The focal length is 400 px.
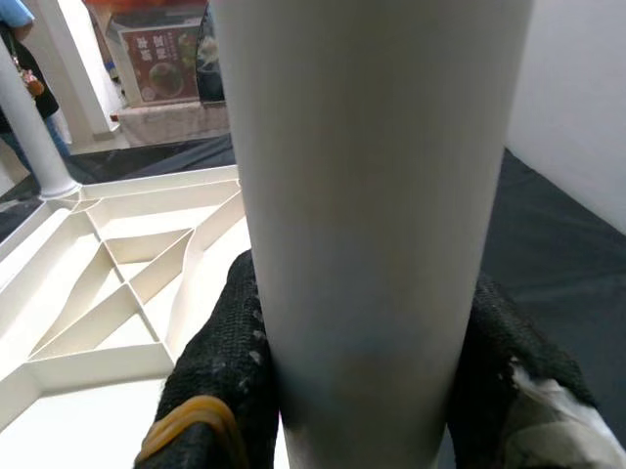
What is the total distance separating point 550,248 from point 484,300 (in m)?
0.373

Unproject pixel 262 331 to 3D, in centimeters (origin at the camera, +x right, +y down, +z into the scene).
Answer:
(-0.9, 1.6, 6.4)

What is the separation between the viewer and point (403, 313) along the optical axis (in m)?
0.053

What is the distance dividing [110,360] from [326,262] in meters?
0.294

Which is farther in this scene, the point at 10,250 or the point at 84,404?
the point at 10,250

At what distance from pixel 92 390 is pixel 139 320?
0.208 ft

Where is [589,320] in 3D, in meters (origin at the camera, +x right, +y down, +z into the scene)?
(0.208, 0.070, 0.302)

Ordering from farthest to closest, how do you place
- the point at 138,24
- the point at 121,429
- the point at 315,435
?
the point at 138,24, the point at 121,429, the point at 315,435

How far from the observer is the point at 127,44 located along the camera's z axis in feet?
3.382

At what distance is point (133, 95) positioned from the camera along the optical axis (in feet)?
3.596

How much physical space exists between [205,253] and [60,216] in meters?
0.236

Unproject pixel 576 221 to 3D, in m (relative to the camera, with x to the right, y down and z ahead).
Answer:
(0.274, -0.009, 0.417)

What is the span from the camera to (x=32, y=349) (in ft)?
1.028

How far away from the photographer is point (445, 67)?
0.045 metres

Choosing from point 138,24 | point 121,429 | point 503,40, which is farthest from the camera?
point 138,24

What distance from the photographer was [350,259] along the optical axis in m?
0.051

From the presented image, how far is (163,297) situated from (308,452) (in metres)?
0.315

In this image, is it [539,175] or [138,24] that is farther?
[138,24]

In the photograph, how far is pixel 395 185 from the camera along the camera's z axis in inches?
1.98

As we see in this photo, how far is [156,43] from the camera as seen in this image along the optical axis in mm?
1028

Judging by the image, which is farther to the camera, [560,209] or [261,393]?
[560,209]

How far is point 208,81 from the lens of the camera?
1056mm

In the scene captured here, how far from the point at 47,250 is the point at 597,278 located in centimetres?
55.8
